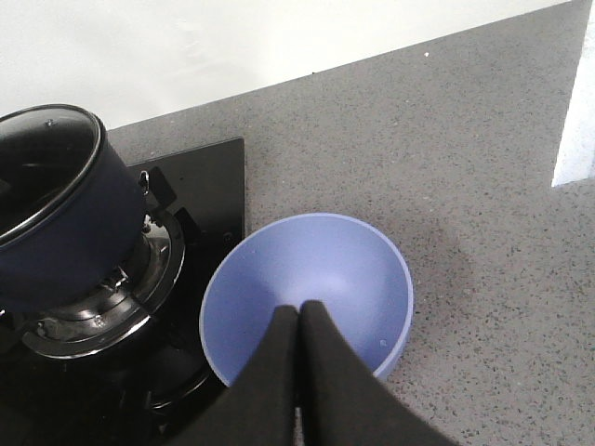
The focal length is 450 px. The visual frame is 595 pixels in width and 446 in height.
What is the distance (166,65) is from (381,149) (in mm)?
305

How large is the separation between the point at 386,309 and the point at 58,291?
253 mm

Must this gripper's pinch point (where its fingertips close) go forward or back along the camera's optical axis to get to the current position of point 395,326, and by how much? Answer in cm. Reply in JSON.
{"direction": "forward", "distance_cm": 18.7}

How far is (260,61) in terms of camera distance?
2.004 feet

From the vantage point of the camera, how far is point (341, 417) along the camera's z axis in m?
0.067

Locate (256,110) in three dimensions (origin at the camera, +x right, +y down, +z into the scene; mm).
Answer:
(-59, -135, 597)

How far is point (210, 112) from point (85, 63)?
16.2 cm

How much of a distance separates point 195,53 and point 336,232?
13.97 inches

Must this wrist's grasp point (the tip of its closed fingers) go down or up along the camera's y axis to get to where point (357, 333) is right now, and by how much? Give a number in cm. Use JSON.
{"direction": "down", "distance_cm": 6.1}

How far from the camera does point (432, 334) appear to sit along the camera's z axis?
0.349m

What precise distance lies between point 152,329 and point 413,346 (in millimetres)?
228

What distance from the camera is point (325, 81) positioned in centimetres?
59.8

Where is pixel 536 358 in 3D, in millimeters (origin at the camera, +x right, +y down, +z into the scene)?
(164, 101, 319)

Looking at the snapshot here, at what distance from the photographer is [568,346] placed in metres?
0.319

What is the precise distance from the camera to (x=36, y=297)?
354 mm

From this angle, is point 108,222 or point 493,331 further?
point 108,222

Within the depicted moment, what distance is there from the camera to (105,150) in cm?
36.6

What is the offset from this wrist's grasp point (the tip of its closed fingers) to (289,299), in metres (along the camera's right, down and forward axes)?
(-0.011, 0.042, 0.270)

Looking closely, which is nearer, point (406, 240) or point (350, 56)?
point (406, 240)

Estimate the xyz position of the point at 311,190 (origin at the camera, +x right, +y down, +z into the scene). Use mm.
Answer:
(11, -25, 480)

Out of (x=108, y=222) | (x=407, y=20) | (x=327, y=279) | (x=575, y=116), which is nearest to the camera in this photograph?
(x=108, y=222)

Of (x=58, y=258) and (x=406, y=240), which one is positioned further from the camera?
(x=406, y=240)

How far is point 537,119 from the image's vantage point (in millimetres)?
466

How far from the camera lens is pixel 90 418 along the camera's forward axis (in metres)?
0.368

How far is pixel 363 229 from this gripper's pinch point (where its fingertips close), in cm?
23.2

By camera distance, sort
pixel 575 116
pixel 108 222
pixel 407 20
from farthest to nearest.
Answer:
pixel 407 20
pixel 575 116
pixel 108 222

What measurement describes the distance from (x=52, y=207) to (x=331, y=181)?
263 millimetres
